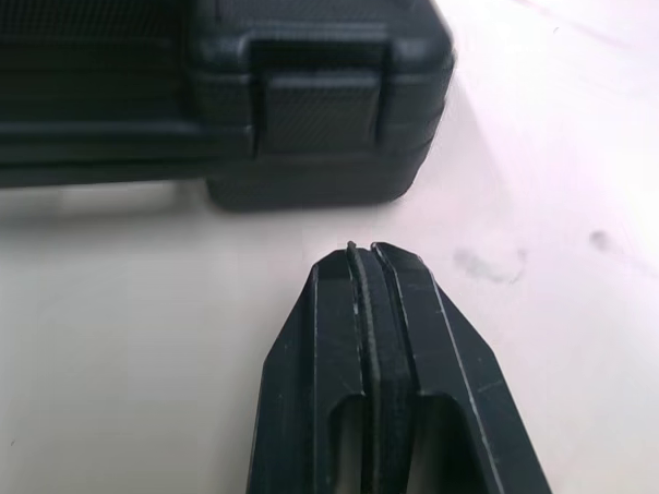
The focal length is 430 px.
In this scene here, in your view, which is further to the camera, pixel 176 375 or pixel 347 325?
pixel 176 375

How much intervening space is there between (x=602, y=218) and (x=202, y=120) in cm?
14.0

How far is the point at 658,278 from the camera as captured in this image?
0.449 ft

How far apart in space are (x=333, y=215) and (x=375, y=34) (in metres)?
0.062

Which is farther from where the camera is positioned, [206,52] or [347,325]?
[206,52]

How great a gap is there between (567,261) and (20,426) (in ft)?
0.531

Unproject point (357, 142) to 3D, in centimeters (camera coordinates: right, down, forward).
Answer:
(0.7, -2.7, 11.1)

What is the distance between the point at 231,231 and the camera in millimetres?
134

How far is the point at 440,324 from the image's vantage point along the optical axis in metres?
0.065

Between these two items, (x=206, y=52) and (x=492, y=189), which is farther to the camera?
(x=492, y=189)

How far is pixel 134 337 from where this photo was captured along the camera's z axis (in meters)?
0.116

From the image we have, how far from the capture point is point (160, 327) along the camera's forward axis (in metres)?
0.117

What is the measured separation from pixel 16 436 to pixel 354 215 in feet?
0.354

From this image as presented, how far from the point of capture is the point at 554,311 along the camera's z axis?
5.01 inches

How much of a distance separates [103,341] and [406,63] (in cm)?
10.4

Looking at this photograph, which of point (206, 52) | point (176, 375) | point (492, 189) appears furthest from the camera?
point (492, 189)

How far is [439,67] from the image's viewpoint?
0.325ft

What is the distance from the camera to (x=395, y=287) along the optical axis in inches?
2.79

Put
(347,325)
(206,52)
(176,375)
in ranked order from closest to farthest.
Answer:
(347,325)
(206,52)
(176,375)

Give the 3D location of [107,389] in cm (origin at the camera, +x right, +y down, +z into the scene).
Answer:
(-5.6, 3.6, 10.9)

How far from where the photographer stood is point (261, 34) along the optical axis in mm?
87

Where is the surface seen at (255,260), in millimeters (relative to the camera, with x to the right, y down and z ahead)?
(-22, 4, 129)

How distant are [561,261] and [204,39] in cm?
12.4
